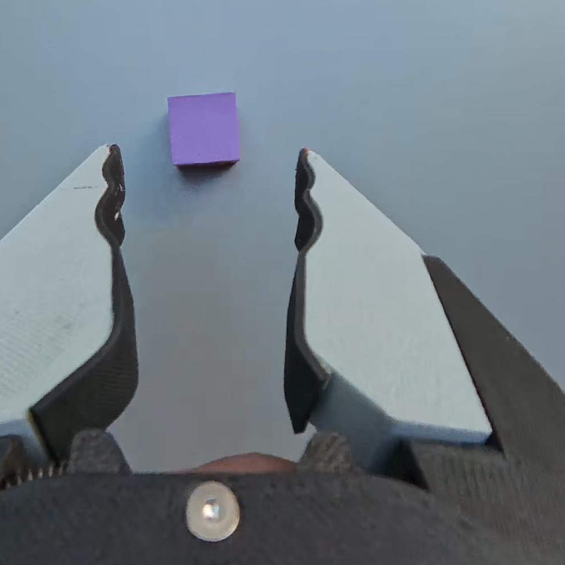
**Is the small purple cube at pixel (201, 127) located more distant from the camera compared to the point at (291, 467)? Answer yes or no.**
no

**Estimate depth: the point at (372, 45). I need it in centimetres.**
approximately 18 cm

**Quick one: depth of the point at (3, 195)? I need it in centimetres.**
approximately 17 cm

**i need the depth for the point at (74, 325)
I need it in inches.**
approximately 3 in

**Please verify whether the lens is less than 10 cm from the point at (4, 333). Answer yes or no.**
yes

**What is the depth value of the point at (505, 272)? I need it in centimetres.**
approximately 21 cm

